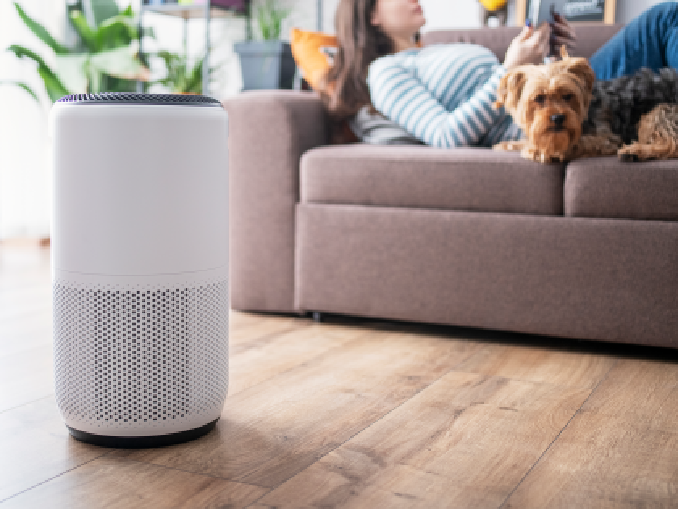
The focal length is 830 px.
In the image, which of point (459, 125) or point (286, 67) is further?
point (286, 67)

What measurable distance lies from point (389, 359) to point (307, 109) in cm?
85

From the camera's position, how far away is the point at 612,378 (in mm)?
1745

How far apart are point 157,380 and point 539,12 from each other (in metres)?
1.51

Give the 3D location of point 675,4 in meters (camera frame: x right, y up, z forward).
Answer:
(0.93, 0.69, 2.26)

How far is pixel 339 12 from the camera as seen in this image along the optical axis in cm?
263

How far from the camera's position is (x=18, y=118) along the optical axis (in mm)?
3861

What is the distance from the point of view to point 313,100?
243 cm

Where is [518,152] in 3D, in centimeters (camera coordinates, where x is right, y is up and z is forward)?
(46, 26, 211)

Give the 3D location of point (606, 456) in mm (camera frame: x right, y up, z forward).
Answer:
(409, -309, 1287)

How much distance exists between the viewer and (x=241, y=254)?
239 centimetres

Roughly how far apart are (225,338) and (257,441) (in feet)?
0.57

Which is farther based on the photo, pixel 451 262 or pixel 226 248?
pixel 451 262

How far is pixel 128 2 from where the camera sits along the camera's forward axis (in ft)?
13.6

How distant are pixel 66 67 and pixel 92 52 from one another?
160 mm

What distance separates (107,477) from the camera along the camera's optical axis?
3.85 feet

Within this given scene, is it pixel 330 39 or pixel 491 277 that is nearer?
pixel 491 277

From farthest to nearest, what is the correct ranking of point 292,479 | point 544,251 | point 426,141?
1. point 426,141
2. point 544,251
3. point 292,479

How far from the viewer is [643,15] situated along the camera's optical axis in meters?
2.35

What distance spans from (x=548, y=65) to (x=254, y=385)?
3.54 ft

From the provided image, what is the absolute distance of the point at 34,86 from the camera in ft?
12.5

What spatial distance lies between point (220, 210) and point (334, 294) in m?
0.98

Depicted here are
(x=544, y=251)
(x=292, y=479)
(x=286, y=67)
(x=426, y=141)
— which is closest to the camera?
(x=292, y=479)
